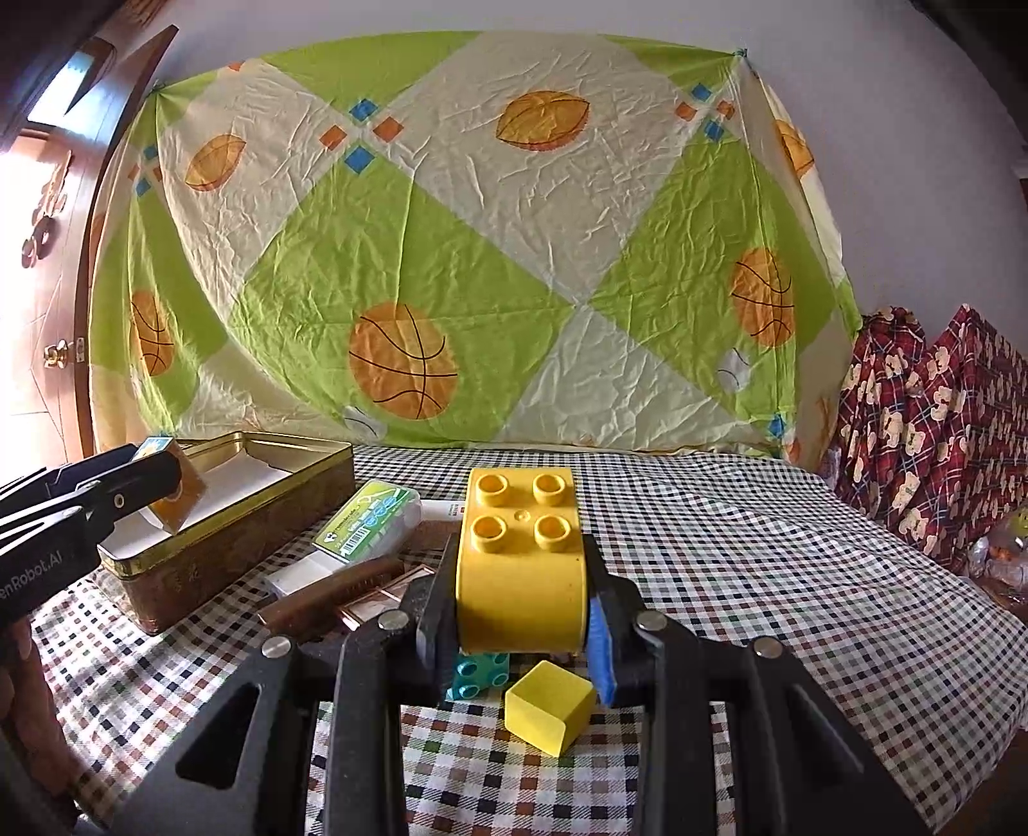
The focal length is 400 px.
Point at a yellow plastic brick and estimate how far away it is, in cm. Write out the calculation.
Pixel: (522, 558)
Edges: (458, 561), (584, 559)
Size in pixels = √((584 - 458)² + (561 - 559)²) = 126 px
Physical size ≈ 3.0 cm
Depth = focal length · physical size / size in pixels = 400 · 3.0 / 126 = 9.5 cm
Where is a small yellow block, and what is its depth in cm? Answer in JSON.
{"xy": [547, 707], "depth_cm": 12.3}
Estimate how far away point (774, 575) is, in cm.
24.7
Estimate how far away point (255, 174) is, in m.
0.410
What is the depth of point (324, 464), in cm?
33.0
